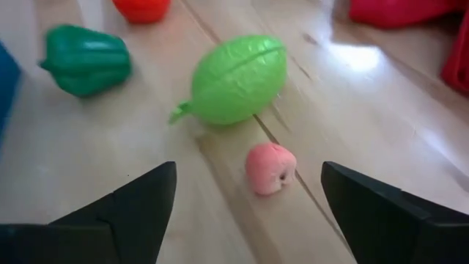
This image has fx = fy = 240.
**Reading the scene right to left like a line of text, which comes first, the dark green toy pepper at (86, 61) or the light green toy vegetable at (239, 73)?**
the light green toy vegetable

**If the arm on the image's left takes whichever of the two is further left, which does it take, the dark green toy pepper at (86, 61) or the light green toy vegetable at (239, 73)?**
the dark green toy pepper

